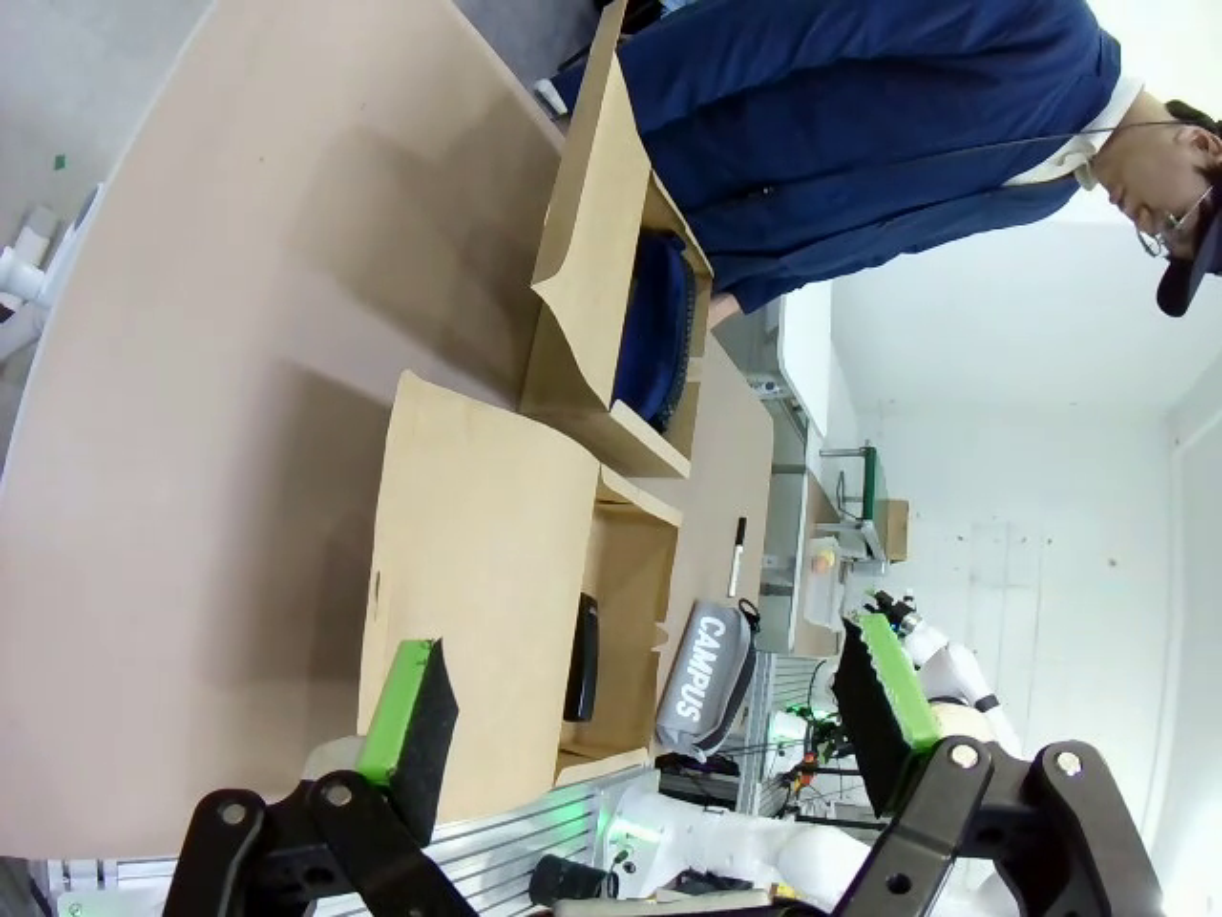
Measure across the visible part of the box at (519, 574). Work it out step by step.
Actual size ~ 24.4 cm
Edge pixels: (490, 813), (539, 424)
Size in pixels = sqrt((539 - 490)**2 + (813 - 424)**2) = 392 px
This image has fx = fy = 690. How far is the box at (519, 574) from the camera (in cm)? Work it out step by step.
Depth = focal length * actual size / size in pixels = 690 * 24.4 / 392 = 42.9 cm
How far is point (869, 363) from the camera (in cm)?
335.5
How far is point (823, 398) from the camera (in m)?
1.86
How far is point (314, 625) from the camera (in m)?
0.38
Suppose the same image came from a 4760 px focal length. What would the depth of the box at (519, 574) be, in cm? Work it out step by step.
Depth = focal length * actual size / size in pixels = 4760 * 24.4 / 392 = 296.3 cm
